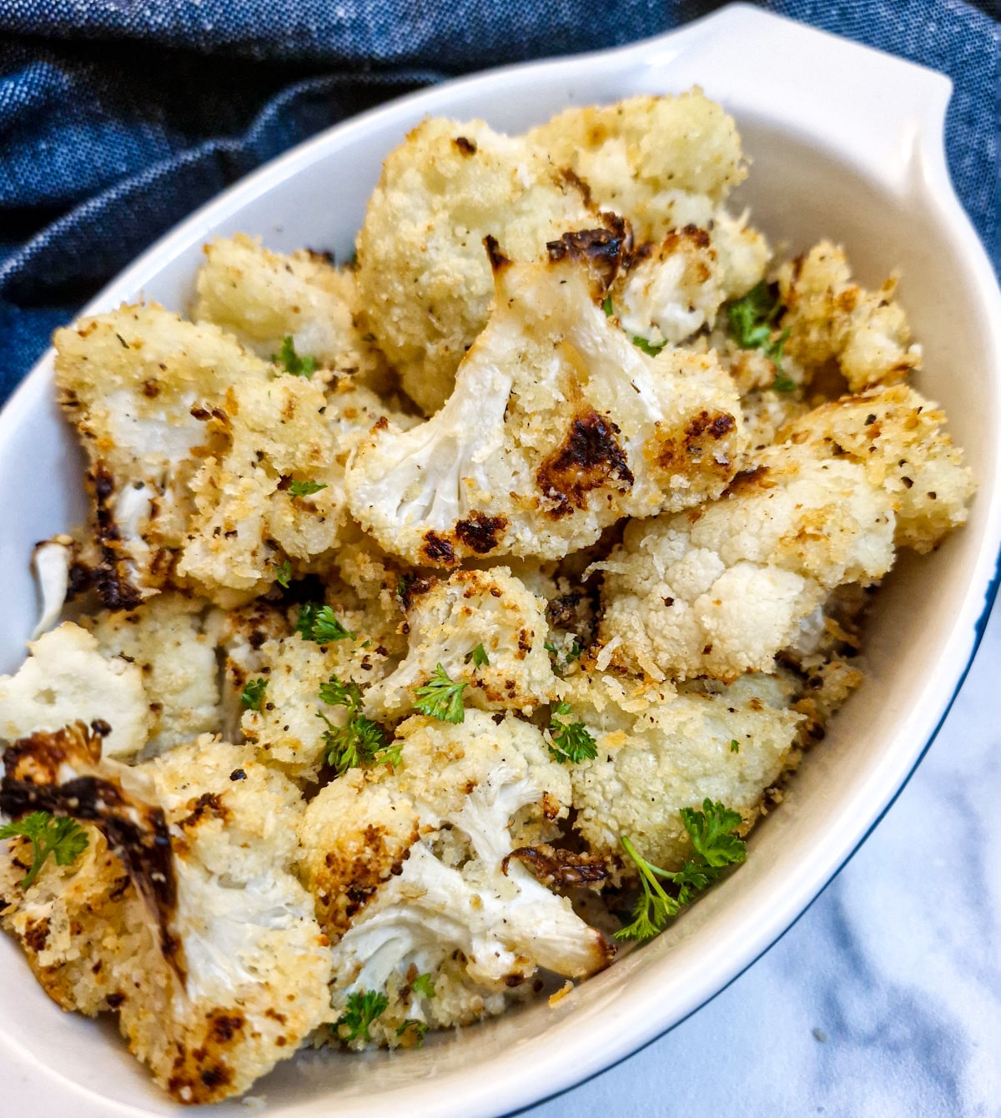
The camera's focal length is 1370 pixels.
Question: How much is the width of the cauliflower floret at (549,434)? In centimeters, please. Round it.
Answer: 6

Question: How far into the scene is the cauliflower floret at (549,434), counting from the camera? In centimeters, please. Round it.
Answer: 21

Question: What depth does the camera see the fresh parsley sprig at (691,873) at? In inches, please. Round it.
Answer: 8

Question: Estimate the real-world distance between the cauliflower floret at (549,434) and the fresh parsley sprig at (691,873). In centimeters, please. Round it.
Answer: 7

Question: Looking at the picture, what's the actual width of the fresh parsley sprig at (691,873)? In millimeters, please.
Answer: 15

